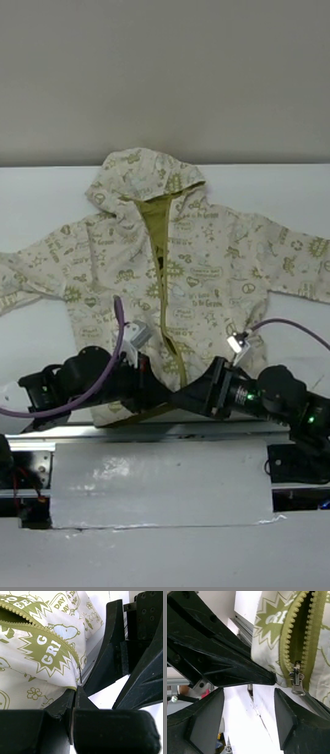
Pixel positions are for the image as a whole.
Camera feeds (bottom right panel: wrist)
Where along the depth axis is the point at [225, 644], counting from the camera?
6.2 inches

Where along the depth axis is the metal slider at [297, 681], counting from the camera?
4.9 inches

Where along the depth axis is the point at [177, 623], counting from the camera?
5.8 inches

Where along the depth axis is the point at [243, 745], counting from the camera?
21.6 inches

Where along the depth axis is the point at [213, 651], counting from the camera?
5.9 inches

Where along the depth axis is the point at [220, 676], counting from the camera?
7.6 inches

